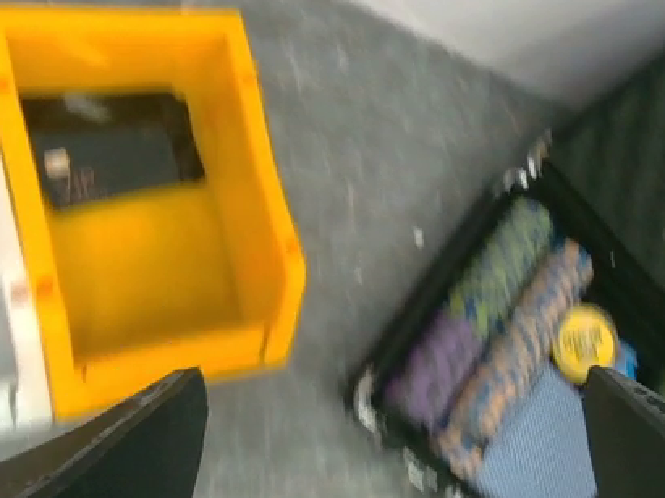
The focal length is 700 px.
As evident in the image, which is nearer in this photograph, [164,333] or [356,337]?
[164,333]

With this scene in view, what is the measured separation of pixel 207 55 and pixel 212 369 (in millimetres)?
164

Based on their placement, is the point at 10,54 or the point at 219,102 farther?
the point at 219,102

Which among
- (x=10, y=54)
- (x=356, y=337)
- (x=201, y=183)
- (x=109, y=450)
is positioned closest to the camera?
(x=109, y=450)

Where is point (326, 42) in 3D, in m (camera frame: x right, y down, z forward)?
(-0.003, -0.137, 0.480)

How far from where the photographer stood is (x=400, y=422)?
403 millimetres

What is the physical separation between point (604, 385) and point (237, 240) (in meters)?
0.296

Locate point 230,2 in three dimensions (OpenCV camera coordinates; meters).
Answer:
(-0.062, -0.153, 0.456)

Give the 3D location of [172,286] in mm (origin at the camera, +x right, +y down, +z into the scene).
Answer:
(-88, 22, 400)

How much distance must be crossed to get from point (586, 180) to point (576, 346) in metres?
0.120

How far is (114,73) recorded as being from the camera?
1.263ft

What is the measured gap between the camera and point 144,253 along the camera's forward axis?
0.398 m

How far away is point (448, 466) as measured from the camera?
1.343 feet

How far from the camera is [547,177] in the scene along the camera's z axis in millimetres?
487

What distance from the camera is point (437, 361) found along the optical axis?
1.360ft

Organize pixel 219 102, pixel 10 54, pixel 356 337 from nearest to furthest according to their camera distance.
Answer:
pixel 10 54 → pixel 219 102 → pixel 356 337

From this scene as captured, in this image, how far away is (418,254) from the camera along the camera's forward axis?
476 millimetres

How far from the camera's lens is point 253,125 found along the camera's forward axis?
35.9 cm

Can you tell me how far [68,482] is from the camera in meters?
0.089

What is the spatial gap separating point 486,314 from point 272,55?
0.701 feet

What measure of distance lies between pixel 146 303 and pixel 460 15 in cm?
29.0

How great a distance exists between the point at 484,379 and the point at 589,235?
0.145 metres

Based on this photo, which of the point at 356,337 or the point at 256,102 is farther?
the point at 356,337
